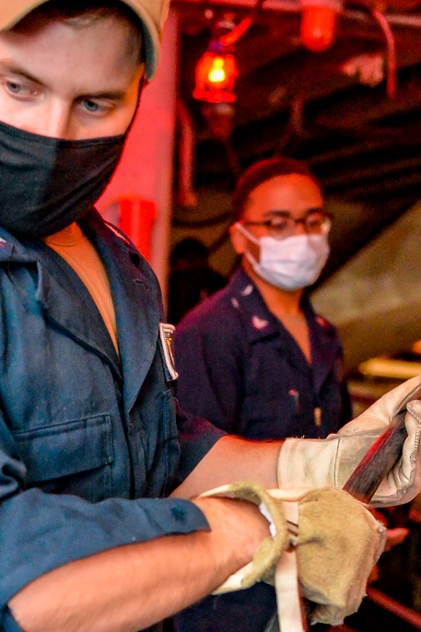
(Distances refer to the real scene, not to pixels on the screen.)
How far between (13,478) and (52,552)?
11cm

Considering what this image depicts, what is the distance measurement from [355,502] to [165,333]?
49 centimetres

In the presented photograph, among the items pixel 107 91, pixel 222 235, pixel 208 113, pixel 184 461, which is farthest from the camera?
pixel 222 235

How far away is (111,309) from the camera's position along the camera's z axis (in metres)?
1.65

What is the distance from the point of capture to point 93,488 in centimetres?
143

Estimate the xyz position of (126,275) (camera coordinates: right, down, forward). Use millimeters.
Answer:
(-134, -62, 1706)

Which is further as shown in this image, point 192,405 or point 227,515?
point 192,405

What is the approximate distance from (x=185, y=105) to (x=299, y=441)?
382cm

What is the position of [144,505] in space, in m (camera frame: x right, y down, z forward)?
(-0.08, 0.23, 1.26)

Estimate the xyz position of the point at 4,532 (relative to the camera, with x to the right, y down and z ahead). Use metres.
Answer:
(-0.22, 0.23, 1.12)

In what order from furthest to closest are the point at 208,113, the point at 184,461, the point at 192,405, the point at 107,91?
the point at 208,113, the point at 192,405, the point at 184,461, the point at 107,91

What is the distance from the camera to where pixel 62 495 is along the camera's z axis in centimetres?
125

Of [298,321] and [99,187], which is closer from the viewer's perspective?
[99,187]

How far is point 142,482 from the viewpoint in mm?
1531

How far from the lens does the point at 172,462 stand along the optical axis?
1.66 m

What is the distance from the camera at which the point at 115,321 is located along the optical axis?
1.63m

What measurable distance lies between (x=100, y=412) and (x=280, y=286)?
5.67 ft

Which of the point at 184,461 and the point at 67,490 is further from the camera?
the point at 184,461

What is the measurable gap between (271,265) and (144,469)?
5.37 feet

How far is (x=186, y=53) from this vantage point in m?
5.32

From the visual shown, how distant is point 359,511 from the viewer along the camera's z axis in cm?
138

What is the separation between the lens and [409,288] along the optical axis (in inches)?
258

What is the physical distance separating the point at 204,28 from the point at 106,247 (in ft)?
9.39
